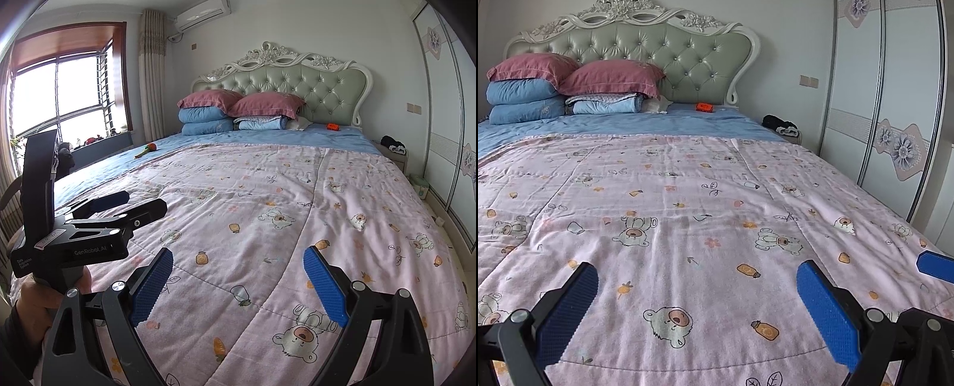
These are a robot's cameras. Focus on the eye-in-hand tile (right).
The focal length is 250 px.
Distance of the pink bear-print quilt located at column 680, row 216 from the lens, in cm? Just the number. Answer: 31.5
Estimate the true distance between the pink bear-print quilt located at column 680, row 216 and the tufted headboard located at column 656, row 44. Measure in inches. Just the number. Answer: 67.8
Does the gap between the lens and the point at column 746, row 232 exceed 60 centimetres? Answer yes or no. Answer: No.
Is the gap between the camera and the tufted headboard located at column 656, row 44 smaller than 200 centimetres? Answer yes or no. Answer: Yes.
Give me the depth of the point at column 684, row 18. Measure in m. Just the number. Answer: 1.527
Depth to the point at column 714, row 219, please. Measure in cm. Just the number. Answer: 31.9
